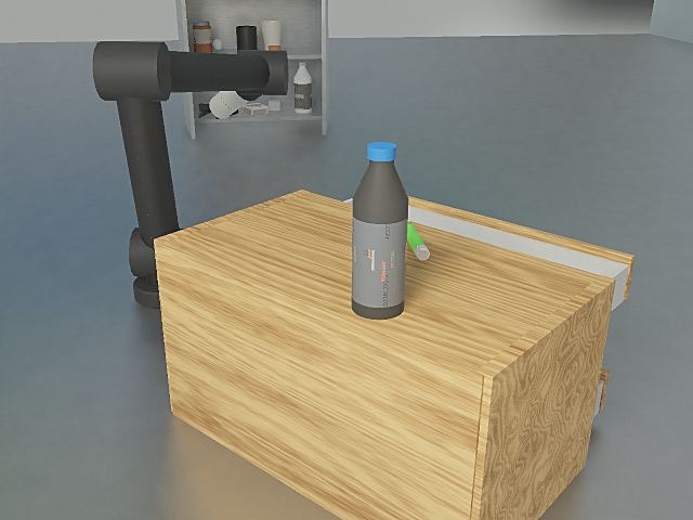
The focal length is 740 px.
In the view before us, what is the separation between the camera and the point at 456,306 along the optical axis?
33.51 inches

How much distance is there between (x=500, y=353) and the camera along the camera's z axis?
2.471 feet

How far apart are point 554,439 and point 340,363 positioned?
0.284 meters

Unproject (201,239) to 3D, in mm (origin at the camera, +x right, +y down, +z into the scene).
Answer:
(-200, -28, 1031)

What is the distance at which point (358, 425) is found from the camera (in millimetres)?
857

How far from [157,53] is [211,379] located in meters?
0.553

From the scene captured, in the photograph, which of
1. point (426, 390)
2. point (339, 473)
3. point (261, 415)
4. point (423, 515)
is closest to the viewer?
point (426, 390)

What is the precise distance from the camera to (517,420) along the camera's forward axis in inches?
31.11

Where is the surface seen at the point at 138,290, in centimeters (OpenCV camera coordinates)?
(-40.8, 6.0, 145.8)

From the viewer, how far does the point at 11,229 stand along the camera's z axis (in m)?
1.846

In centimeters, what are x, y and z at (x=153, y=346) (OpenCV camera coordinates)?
(-34.4, 15.3, 132.4)

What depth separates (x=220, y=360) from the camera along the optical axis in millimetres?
1006

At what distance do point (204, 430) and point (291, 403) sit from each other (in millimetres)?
225

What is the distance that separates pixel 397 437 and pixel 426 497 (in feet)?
0.241

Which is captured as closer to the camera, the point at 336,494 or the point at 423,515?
the point at 423,515

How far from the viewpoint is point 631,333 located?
4.524 ft

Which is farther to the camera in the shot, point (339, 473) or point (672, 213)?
point (672, 213)

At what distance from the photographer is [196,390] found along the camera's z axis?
42.12 inches

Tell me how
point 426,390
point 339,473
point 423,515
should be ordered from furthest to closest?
point 339,473 → point 423,515 → point 426,390

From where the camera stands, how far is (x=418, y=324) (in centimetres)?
81.0

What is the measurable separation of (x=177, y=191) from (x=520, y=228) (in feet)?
4.107

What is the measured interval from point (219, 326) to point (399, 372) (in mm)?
298
